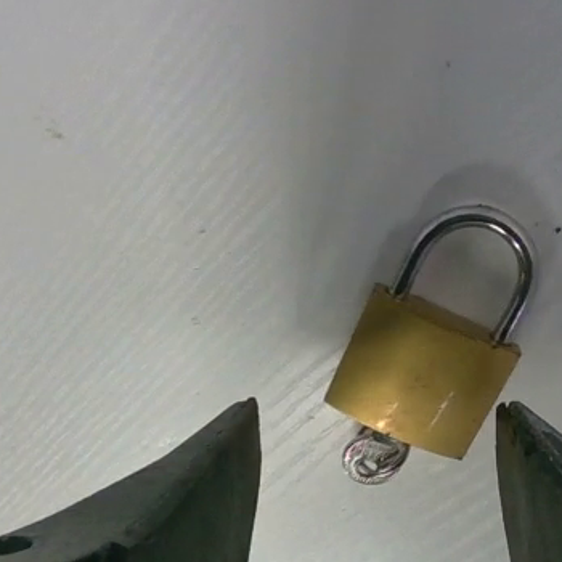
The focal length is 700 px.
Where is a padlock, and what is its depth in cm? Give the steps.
Location: (427, 365)
Opposite edges: (390, 435), (501, 214)
Size in pixels = sqrt((501 - 390)^2 + (435 - 214)^2) = 247 px
Real size: about 5.6 cm
Depth = focal length * real size / size in pixels = 700 * 5.6 / 247 = 15.9 cm
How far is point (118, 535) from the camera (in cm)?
7.8
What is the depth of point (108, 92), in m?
0.155
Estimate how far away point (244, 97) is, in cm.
15.1
